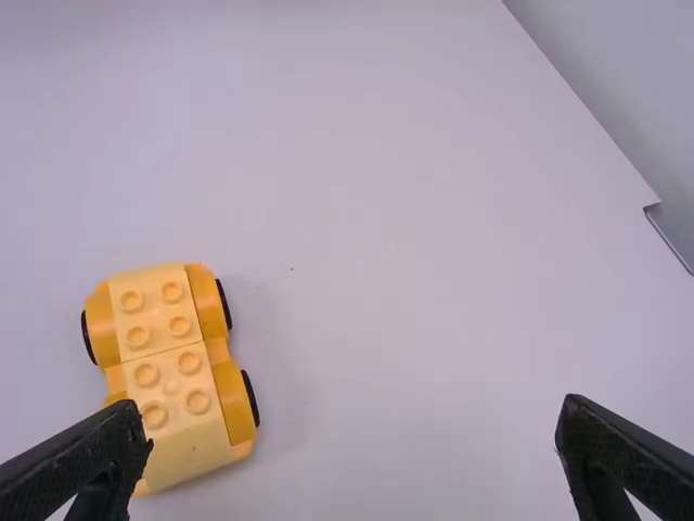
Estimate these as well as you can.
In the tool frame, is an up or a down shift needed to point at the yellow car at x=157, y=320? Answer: You'd move down.
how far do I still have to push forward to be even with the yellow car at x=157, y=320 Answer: About 3.0 inches along the axis.
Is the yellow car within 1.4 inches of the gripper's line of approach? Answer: no
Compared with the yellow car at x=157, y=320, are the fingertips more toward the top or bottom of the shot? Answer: The fingertips are closer to the bottom edge than the yellow car at x=157, y=320.
